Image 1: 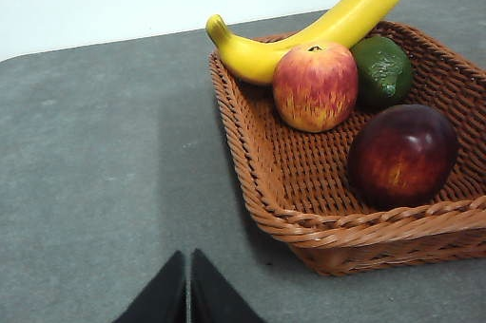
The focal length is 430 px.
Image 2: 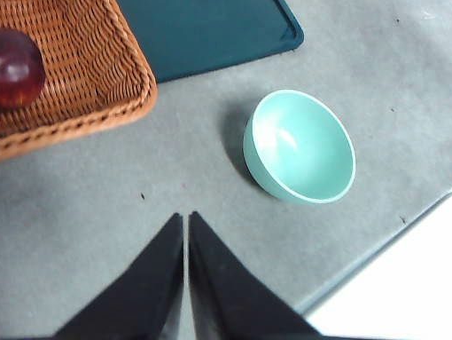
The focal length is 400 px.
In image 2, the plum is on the left.
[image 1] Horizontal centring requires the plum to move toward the left.
